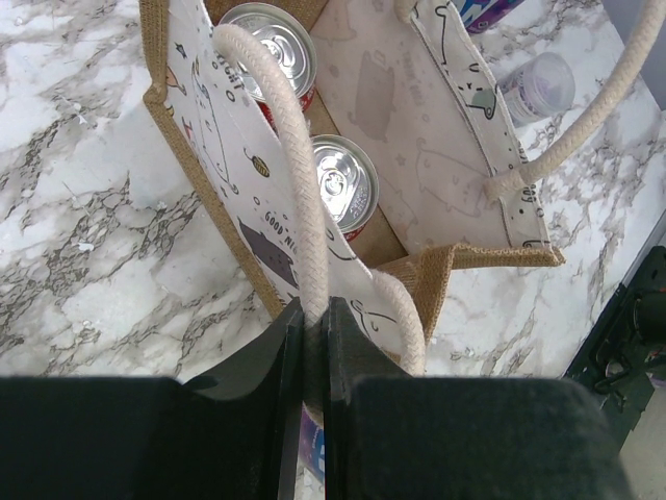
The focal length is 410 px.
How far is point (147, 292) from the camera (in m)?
0.28
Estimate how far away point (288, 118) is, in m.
0.12
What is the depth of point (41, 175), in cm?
26.1
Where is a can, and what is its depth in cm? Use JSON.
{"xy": [348, 177], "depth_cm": 22.2}
